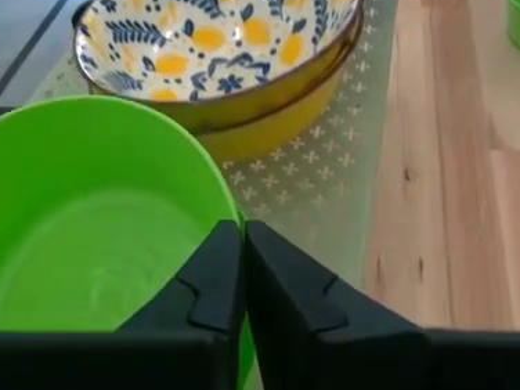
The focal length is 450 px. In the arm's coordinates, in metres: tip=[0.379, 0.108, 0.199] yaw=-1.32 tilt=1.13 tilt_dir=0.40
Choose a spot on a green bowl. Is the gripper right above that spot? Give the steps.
Green bowl: at (33, 257)
Going straight down, the gripper lands: below the picture
Offset right in the picture ≈ -0.079 m
Offset up in the picture ≈ 0.022 m
Picture right, in the arm's axes = (cos(yaw), sin(yaw)) = (cos(-1.32), sin(-1.32)) = (0.248, -0.969)
Picture up, in the arm's axes = (-sin(yaw), cos(yaw)) = (0.969, 0.248)
Move = offset right × picture right + offset up × picture up = -0.079 × (0.248, -0.969) + 0.022 × (0.969, 0.248) = (0.002, 0.082) m
Target = tip + move = (0.379, 0.108) + (0.002, 0.082) = (0.381, 0.190) m
Length of the move = √(0.002² + 0.082²) = 0.082 m
Lined up (within 0.02 m)? 0.082 ≥ 0.02, so no
